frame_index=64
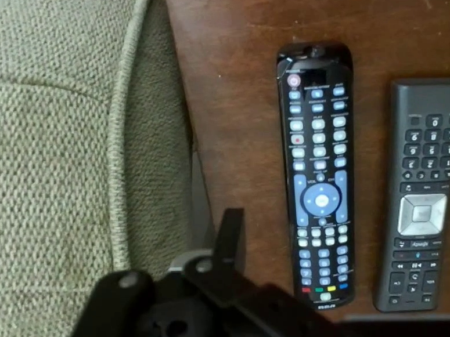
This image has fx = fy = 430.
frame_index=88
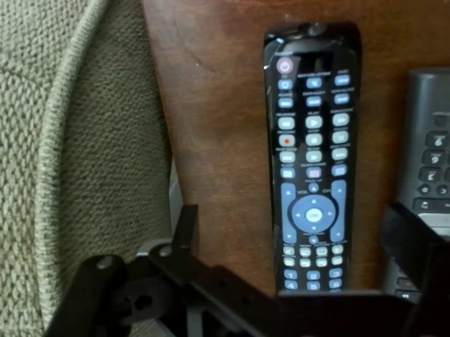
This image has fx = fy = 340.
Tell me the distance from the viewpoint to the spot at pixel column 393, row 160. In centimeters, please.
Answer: Roughly 21.3 cm
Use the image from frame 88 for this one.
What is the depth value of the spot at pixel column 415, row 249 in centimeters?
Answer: Roughly 13.3 cm
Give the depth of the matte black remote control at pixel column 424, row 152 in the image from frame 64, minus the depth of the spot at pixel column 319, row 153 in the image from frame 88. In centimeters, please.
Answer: 8.8 cm
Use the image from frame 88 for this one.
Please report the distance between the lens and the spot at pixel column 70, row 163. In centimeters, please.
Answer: Roughly 14.6 cm
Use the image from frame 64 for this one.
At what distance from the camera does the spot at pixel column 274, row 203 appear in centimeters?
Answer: Roughly 32.9 cm
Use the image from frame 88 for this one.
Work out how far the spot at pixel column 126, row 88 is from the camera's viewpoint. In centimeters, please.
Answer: Roughly 18.8 cm
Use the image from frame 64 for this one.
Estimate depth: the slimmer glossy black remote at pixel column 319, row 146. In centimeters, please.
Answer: Roughly 27.7 cm
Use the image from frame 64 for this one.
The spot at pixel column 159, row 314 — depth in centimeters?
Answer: Roughly 11.2 cm
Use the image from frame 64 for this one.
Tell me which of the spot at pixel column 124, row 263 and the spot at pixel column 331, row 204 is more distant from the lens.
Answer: The spot at pixel column 331, row 204
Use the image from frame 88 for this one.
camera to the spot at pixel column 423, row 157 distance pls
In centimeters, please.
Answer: Roughly 18.5 cm
